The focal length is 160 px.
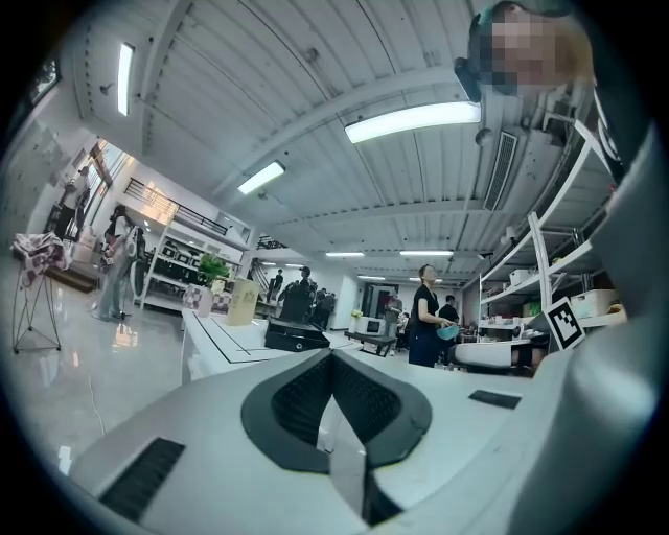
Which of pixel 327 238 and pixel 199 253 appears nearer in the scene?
pixel 199 253

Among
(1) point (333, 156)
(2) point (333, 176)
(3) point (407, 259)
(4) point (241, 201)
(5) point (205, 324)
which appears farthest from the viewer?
(3) point (407, 259)

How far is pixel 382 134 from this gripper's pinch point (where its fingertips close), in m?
1.746

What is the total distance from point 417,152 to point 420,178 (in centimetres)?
46.5

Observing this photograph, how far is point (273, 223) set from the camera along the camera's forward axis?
14.501 feet

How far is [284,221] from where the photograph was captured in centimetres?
419.1

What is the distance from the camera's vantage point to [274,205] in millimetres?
3495

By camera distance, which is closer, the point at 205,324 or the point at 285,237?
the point at 205,324

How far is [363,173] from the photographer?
7.162 feet

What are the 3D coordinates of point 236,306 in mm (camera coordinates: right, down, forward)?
(-445, 184, 636)

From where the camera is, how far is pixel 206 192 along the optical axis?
116.41 inches

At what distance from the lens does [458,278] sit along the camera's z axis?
177.61 inches

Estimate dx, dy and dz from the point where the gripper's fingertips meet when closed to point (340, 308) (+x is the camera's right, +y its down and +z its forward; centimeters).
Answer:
(15.6, 136.7, 502.4)

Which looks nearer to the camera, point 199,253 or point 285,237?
point 199,253

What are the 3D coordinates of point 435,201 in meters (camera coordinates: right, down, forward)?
(1.706, -1.111, 2.322)

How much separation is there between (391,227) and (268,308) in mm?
3492

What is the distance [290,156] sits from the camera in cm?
205.4

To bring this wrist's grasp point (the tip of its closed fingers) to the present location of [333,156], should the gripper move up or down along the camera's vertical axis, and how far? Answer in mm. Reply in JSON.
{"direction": "up", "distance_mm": 1610}

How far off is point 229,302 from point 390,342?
7.858 feet

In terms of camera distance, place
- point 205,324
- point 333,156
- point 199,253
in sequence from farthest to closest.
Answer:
point 199,253, point 333,156, point 205,324

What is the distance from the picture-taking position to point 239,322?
663mm

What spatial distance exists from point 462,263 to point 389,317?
2864 mm

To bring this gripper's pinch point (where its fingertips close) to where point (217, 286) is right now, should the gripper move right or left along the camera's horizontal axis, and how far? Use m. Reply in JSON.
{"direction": "left", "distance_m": 1.786}

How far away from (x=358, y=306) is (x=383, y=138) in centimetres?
510.1

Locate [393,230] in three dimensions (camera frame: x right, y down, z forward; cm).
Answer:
(137.8, -84.8, 356.2)

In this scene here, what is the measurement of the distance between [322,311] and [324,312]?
0.078 metres

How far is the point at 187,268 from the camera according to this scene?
273.4cm
